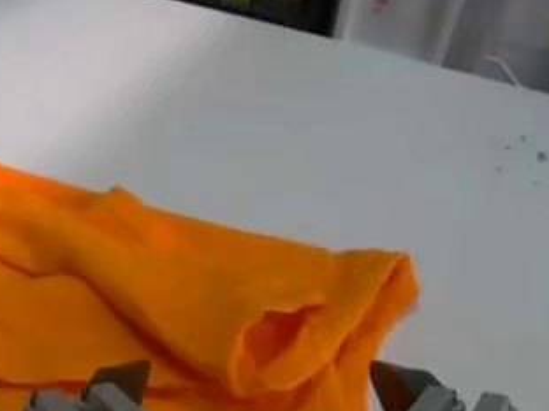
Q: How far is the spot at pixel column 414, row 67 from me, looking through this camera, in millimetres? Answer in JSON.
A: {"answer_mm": 649}
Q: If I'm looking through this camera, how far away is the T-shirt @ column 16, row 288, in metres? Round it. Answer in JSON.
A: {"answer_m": 0.30}
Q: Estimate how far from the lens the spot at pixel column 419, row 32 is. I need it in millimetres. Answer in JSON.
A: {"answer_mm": 1578}
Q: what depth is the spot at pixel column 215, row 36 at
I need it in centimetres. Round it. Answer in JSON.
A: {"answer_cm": 64}
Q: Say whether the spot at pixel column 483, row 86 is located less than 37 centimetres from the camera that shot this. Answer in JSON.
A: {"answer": false}
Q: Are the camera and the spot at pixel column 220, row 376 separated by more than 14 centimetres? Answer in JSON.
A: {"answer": true}
